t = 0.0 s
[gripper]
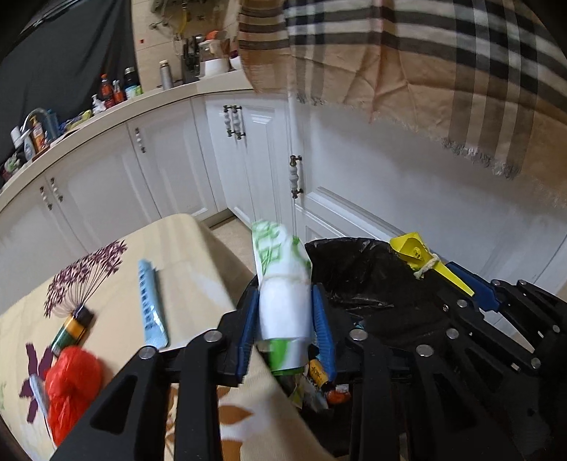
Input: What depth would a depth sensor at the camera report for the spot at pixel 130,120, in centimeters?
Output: 66.1 cm
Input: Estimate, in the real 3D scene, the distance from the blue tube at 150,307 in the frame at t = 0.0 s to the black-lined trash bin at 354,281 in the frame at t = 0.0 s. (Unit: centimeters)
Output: 29.8 cm
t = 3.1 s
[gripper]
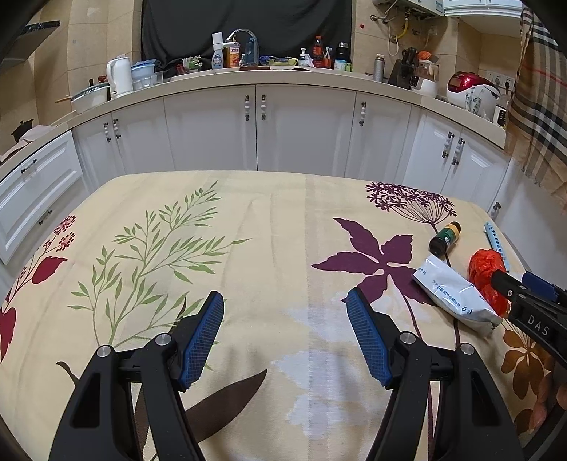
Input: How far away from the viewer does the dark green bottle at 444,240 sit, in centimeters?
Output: 20.3 cm
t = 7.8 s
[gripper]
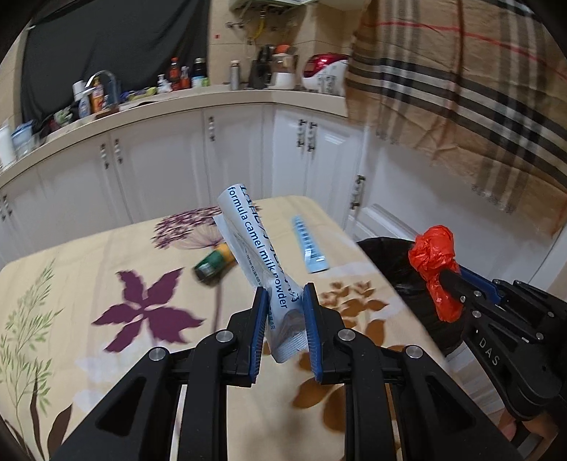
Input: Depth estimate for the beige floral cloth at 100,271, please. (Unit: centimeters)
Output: 22.9 cm
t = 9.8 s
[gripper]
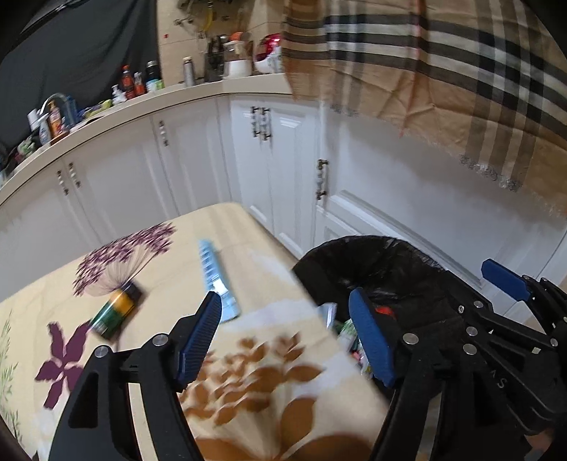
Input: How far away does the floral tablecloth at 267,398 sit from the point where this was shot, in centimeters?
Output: 12.1 cm
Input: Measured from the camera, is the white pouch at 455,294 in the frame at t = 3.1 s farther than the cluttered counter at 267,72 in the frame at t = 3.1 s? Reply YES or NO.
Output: NO
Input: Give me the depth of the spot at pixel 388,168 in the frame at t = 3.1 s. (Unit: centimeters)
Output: 106.1 cm
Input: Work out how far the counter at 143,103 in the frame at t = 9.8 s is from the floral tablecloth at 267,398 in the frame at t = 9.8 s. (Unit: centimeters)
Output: 97.4 cm
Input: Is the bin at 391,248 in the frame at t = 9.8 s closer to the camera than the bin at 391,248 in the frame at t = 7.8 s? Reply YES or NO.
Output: YES
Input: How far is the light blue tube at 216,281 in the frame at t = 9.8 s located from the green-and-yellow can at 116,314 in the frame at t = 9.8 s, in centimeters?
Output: 10.7 cm
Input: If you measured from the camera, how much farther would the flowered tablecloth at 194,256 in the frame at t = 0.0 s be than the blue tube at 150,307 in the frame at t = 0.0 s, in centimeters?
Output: 5.6 cm
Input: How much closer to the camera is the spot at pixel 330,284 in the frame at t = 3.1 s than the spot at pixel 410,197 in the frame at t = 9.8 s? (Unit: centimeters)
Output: 20.4 cm
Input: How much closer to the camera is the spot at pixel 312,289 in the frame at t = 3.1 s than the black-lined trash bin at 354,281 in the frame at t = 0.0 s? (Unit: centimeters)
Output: 16.3 cm
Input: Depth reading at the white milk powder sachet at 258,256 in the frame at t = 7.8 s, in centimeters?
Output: 11.6 cm
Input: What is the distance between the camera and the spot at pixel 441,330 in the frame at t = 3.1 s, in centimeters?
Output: 14.5 cm
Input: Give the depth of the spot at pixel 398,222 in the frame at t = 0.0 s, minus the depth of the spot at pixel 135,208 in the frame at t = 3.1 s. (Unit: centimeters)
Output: 10.4 cm
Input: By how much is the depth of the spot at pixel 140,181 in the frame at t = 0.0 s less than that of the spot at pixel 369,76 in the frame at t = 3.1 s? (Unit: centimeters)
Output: 32.2 cm
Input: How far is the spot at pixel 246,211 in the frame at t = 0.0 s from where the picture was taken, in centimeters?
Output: 99.7 cm
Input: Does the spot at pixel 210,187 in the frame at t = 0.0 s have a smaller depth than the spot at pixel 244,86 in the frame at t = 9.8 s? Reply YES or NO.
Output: NO
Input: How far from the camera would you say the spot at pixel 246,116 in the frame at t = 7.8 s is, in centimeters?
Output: 95.6 cm
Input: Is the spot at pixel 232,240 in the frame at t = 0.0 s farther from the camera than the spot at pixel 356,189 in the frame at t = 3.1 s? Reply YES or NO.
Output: YES
